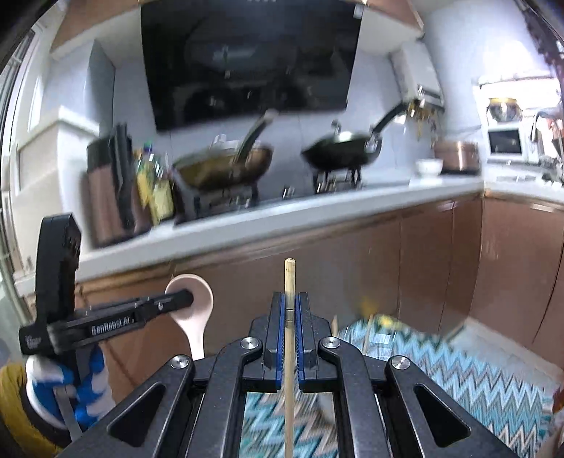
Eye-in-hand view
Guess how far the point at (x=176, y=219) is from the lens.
0.637 m
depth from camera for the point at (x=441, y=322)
0.733 m
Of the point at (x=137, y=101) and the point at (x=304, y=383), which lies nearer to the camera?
the point at (x=304, y=383)
